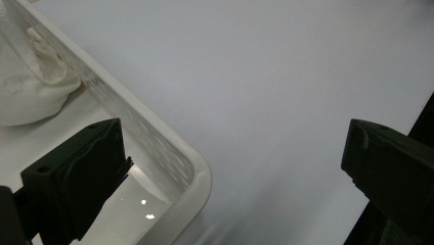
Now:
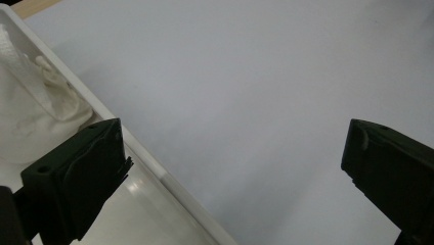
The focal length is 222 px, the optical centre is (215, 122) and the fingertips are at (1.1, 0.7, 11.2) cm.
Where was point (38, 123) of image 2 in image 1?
[25, 83]
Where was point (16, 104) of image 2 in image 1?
[3, 61]
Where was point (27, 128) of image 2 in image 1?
[14, 86]
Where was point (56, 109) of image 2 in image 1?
[44, 73]
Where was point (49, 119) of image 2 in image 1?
[37, 82]
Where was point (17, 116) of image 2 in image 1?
[4, 73]
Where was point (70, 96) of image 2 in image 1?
[59, 66]
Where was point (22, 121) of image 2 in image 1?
[9, 79]
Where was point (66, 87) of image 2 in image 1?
[54, 57]
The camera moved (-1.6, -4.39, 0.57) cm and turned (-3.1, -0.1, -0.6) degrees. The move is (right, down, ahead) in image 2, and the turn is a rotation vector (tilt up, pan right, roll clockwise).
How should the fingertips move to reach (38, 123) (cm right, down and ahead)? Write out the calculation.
Same point in image 1: (25, 83)
Lens distortion: small
With the camera's turn undone = (25, 83) rotated by (3.1, 0.1, 0.6) degrees = (24, 69)
Disparity in y = 69 - 123 = -54 px
Pixels from centre = 69 - 122 = -53 px
Depth = (focal length · move down - pixels from centre · move ahead) / disparity = (222 · (-4.39) - (-53) · 0.57) / (-54) = (-974.58 - (-30.21)) / (-54) = -944.37 / (-54) = 17.5 cm
Right of the camera ≈ -14.2 cm
Down from the camera ≈ 0.1 cm
From the fingertips = (right, down, depth) - fingertips = (-14.2, 0.1, 17.5) - (1.1, 0.7, 11.2) = (-15.3, -0.6, 6.3) cm
Between the fingers? no
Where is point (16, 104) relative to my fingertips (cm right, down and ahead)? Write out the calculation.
Same point in image 1: (3, 61)
Lens distortion: small
With the camera's turn undone = (3, 61) rotated by (3.1, 0.1, 0.6) degrees = (1, 46)
Disparity in y = 46 - 104 = -58 px
Pixels from centre = 46 - 122 = -76 px
Depth = (focal length · move down - pixels from centre · move ahead) / disparity = (222 · (-4.39) - (-76) · 0.57) / (-58) = (-974.58 - (-43.32)) / (-58) = -931.26 / (-58) = 16.1 cm
Right of the camera ≈ -14.6 cm
Down from the camera ≈ -1.3 cm
From the fingertips = (right, down, depth) - fingertips = (-14.6, -1.3, 16.1) - (1.1, 0.7, 11.2) = (-15.7, -2.0, 4.9) cm
Between the fingers? no
